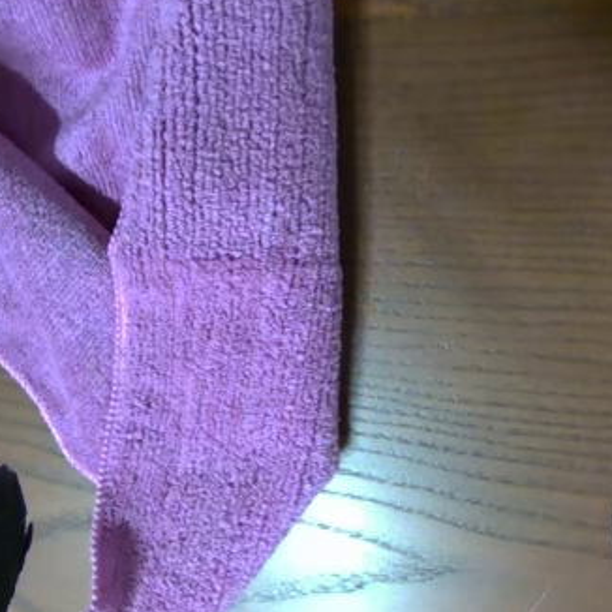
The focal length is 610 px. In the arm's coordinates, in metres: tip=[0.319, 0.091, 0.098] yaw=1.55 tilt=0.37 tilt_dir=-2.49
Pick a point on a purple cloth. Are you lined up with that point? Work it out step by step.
Purple cloth: pixel (68, 107)
Where the gripper would land: (392, 353)
Gap right in the picture ~ -0.113 m
Gap up in the picture ~ 0.082 m
Picture right, in the arm's axes = (cos(yaw), sin(yaw)) = (cos(1.55), sin(1.55)) = (0.021, 1.000)
Picture up, in the arm's axes = (-sin(yaw), cos(yaw)) = (-1.000, 0.021)
Move = gap right * picture right + gap up * picture up = -0.113 * (0.021, 1.000) + 0.082 * (-1.000, 0.021) = (-0.084, -0.111) m
Goal = tip + move = (0.319, 0.091) + (-0.084, -0.111) = (0.235, -0.020) m
Distance to move = sqrt((-0.084)**2 + (-0.111)**2) = 0.139 m
Lined up (within 0.02 m)? 0.139 >= 0.02, so no
